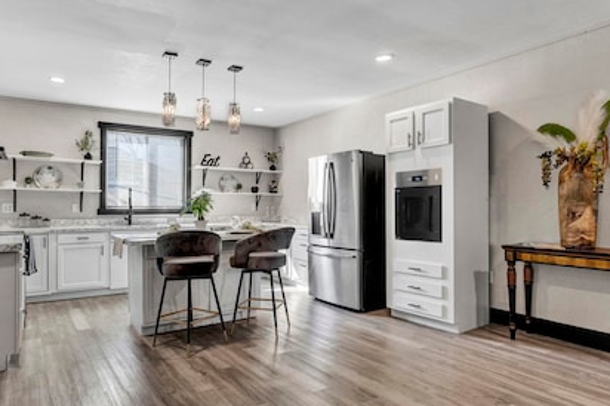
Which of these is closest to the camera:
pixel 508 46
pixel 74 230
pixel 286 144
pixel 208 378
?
pixel 208 378

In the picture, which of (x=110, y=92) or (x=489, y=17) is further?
(x=110, y=92)

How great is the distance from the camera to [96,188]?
5975 mm

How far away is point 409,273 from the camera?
4486 millimetres

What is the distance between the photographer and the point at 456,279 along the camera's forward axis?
4129 mm

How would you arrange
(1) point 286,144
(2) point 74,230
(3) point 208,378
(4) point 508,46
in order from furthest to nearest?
(1) point 286,144 → (2) point 74,230 → (4) point 508,46 → (3) point 208,378

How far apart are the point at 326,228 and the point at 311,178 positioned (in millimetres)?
735

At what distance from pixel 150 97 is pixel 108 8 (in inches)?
98.0

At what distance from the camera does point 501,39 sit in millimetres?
3961

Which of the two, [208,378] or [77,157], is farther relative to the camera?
[77,157]

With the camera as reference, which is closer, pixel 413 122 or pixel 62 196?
pixel 413 122

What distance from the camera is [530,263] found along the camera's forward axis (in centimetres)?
399

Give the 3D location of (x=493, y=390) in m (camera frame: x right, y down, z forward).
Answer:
(1.21, 1.22, 2.87)

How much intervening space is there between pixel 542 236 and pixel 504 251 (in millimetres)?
348

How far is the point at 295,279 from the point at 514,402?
13.4 ft

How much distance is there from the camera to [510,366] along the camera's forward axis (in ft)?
10.9

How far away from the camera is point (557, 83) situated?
159 inches

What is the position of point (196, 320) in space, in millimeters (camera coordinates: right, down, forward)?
(-1049, 1128, 3989)

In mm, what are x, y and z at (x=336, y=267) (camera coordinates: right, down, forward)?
(359, 770, 5121)

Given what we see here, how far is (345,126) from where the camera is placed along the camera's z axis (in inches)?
251

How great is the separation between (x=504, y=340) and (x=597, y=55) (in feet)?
8.29

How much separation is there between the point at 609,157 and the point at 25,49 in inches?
203

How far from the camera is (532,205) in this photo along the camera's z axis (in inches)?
166
